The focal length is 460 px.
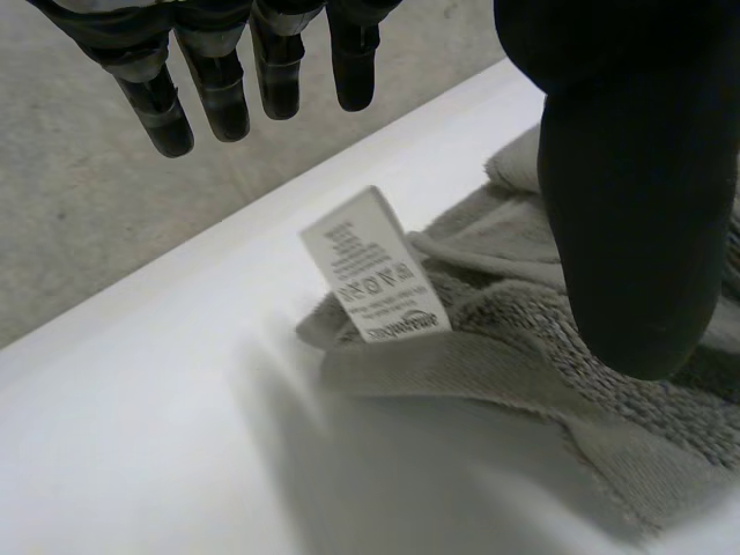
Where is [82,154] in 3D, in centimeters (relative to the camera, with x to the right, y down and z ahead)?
(-33.9, -15.0, 52.9)

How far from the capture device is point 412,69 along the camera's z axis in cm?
70.1

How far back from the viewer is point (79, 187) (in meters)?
0.536

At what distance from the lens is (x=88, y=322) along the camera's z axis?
50.5 centimetres

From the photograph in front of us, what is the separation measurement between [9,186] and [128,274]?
0.511ft

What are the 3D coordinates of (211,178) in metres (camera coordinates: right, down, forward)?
(-0.213, -0.137, 0.603)

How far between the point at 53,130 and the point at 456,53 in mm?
579

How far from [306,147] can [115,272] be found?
0.307 m

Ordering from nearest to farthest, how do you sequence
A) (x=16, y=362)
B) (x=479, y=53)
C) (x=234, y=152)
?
(x=16, y=362) < (x=234, y=152) < (x=479, y=53)

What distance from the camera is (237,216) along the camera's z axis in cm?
61.2

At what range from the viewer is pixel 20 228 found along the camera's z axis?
51.9 centimetres

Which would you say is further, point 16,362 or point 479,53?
point 479,53

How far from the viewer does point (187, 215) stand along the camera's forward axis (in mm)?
602

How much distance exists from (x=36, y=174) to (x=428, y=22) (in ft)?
1.885

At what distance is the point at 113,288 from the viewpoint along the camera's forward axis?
56.3 cm

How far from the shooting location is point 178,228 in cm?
60.0

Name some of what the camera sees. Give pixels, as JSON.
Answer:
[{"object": "small white label", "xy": [376, 269]}]

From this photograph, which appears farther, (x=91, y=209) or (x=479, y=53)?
(x=479, y=53)
